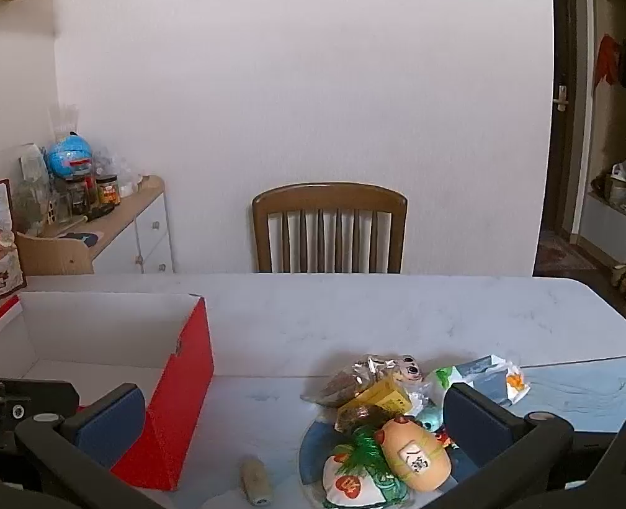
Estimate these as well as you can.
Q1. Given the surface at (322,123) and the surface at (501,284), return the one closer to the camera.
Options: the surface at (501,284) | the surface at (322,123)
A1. the surface at (501,284)

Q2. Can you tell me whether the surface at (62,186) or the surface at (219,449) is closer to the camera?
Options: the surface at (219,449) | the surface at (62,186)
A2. the surface at (219,449)

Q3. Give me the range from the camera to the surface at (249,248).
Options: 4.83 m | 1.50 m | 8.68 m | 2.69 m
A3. 1.50 m

